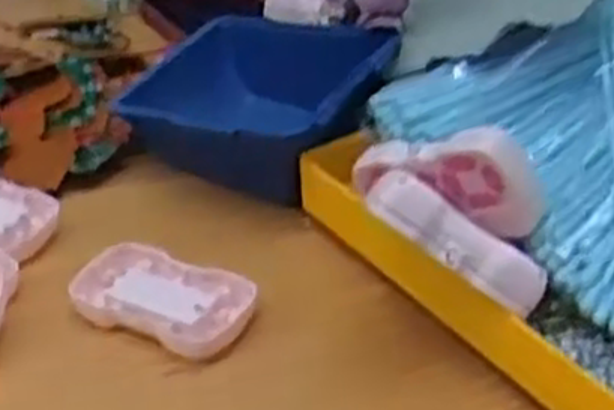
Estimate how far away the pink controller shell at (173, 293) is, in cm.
54.4
